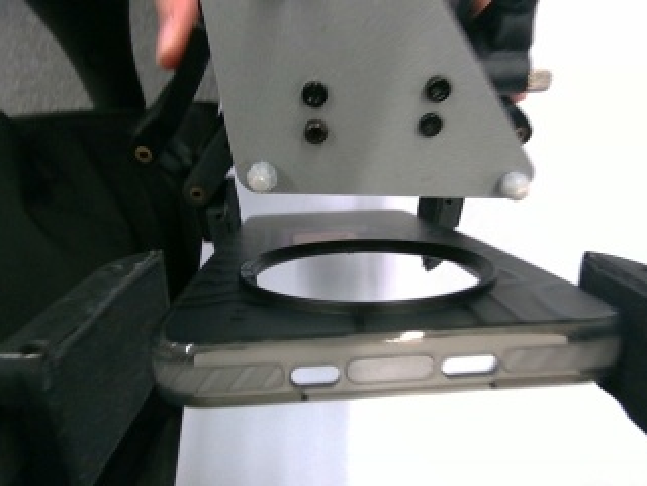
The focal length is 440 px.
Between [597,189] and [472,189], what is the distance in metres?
0.205

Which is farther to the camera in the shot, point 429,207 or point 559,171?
point 559,171

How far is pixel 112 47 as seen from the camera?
431mm

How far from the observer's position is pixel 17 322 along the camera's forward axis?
0.233m

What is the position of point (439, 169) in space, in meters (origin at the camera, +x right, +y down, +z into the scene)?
(0.030, -0.019, 0.111)

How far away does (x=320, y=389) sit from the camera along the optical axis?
6.4 centimetres

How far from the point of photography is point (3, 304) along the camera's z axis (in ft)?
0.763

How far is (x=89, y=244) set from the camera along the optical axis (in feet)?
0.913

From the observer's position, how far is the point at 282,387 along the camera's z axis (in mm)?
63

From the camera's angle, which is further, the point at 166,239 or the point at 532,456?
the point at 166,239

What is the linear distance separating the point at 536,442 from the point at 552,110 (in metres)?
0.204

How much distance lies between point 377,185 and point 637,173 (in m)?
0.247

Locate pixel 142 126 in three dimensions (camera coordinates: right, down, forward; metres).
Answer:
(-0.060, -0.039, 0.146)

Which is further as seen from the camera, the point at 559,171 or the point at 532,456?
the point at 559,171

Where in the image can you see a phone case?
(377, 327)

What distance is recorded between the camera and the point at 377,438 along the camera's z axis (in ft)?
0.746

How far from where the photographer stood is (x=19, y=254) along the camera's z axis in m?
0.243

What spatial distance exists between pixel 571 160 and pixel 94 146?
0.351m
